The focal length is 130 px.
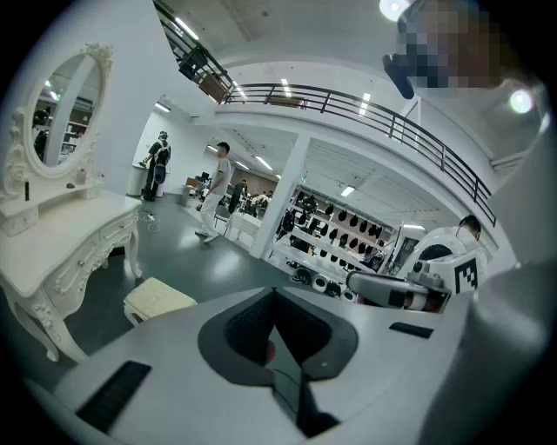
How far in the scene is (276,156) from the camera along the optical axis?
173.92 inches

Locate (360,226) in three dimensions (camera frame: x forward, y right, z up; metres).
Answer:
(2.383, 1.695, -0.064)

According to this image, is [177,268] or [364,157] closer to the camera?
[177,268]

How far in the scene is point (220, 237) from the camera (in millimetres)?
2581

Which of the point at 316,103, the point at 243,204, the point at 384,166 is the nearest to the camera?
the point at 384,166

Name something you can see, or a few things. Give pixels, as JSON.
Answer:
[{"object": "stool", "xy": [157, 299]}, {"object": "person", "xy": [213, 191]}, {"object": "dressing table", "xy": [61, 234]}]

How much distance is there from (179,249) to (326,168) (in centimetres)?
380.7

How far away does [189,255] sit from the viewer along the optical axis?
1.604 m

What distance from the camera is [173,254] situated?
1447mm

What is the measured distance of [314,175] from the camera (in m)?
4.074

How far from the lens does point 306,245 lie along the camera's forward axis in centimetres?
281.2

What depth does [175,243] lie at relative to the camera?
5.467ft

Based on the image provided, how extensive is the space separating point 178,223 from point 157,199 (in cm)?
165.6

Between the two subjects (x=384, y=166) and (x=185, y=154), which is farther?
(x=185, y=154)

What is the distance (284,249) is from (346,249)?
4.371 feet

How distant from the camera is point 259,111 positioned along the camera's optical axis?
2.117 metres

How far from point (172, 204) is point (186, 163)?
165.7 centimetres

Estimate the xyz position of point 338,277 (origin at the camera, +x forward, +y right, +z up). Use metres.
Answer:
(2.095, 1.102, -0.965)
